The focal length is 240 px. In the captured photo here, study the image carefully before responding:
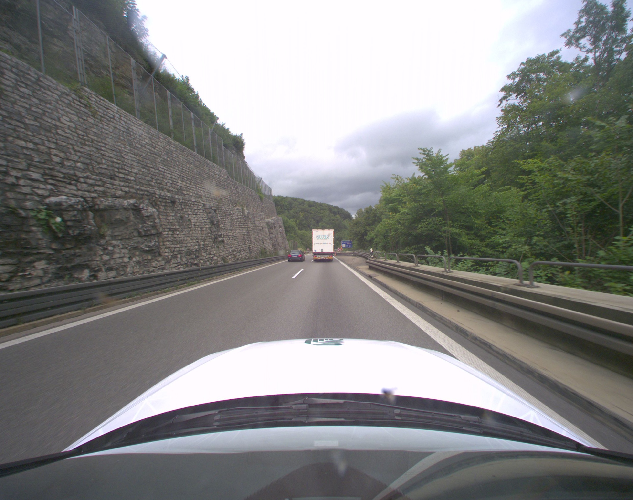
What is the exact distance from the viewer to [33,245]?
18.7 feet

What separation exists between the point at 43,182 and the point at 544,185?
1554 centimetres

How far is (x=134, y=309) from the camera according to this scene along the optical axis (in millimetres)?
6425

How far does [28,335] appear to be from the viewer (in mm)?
4409

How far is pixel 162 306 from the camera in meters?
6.59

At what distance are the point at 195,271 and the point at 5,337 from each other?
23.4 feet

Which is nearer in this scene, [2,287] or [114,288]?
[2,287]

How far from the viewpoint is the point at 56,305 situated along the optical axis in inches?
217

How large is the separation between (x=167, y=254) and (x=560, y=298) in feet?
40.6

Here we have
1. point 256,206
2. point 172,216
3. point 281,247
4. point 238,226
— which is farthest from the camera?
point 281,247

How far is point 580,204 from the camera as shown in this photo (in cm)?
789

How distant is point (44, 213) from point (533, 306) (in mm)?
10486

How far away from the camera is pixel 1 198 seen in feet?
17.5

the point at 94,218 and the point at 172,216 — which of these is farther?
the point at 172,216

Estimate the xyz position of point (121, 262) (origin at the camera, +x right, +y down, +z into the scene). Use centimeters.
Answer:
(-679, 46, 805)

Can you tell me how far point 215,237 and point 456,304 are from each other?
1475 centimetres

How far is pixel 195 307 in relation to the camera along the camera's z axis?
6378 mm

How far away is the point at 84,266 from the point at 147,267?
7.87 feet

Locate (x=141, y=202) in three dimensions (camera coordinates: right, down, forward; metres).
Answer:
(-7.32, -1.86, 9.67)

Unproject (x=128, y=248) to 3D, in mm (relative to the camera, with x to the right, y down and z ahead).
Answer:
(-6946, 3, 8567)

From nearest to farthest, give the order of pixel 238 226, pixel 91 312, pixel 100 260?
1. pixel 91 312
2. pixel 100 260
3. pixel 238 226

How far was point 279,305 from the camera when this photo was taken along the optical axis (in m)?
6.51

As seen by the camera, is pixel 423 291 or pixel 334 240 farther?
pixel 334 240
